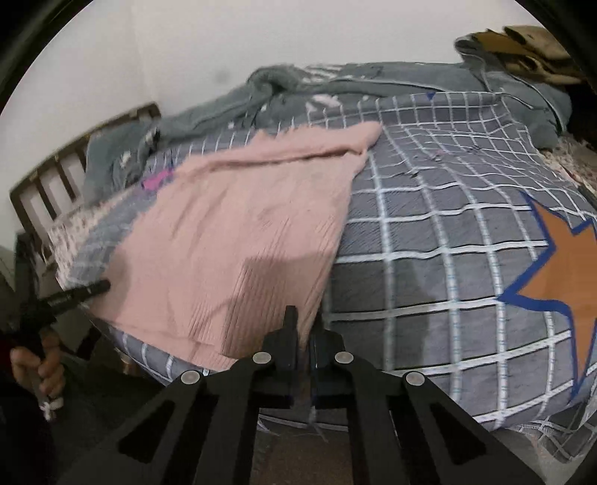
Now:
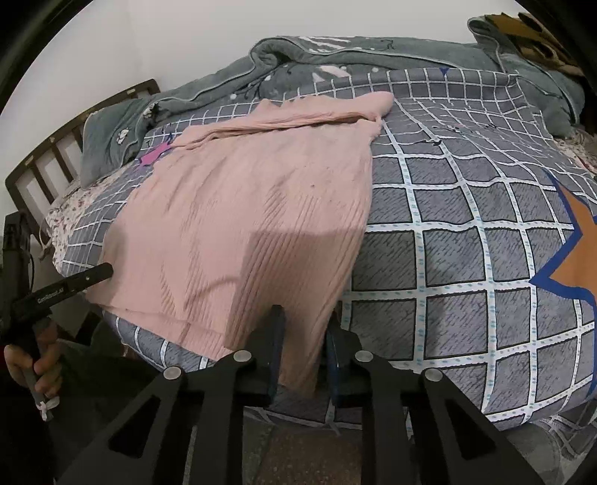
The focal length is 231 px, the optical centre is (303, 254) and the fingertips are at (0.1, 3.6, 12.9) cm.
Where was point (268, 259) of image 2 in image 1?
[260, 283]
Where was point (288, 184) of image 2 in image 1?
[279, 218]
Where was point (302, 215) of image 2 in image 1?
[289, 246]
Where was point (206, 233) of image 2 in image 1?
[206, 260]
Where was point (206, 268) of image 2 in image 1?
[206, 291]
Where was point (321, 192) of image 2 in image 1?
[307, 226]
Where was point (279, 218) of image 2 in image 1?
[270, 248]
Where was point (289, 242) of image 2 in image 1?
[277, 268]
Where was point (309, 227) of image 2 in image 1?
[294, 254]
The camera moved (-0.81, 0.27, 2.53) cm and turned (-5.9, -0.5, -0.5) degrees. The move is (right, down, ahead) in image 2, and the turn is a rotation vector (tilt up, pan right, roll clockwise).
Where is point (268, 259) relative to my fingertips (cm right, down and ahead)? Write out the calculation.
Match in image 1: (260, 283)
Lens distortion: small
Corrected for the turn = (260, 283) rotated by (5.9, 0.5, 0.5) degrees = (262, 259)
Disparity in x = 262 - 268 = -6 px, too small to triangulate
Depth by eye ≈ 11.9 cm
Right of the camera = (x - centre x) × depth / focal length = (268 - 303) × 11.9 / 231 = -1.8 cm
Down from the camera = (y - centre y) × depth / focal length = (259 - 254) × 11.9 / 231 = 0.3 cm
From the fingertips = (right, down, depth) - fingertips = (-1.8, 0.3, 11.9) - (0.1, 3.6, 12.9) = (-1.9, -3.3, -1.0) cm
Between the fingers? no
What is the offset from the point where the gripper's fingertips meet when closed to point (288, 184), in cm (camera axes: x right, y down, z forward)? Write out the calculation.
Match in image 1: (279, 218)
Lens distortion: too large to triangulate
Depth by eye ≈ 15.4 cm
Right of the camera ≈ -1.0 cm
Down from the camera ≈ -4.9 cm
From the fingertips = (right, down, depth) - fingertips = (-1.0, -4.9, 15.4) - (0.1, 3.6, 12.9) = (-1.1, -8.5, 2.5) cm
Between the fingers? no
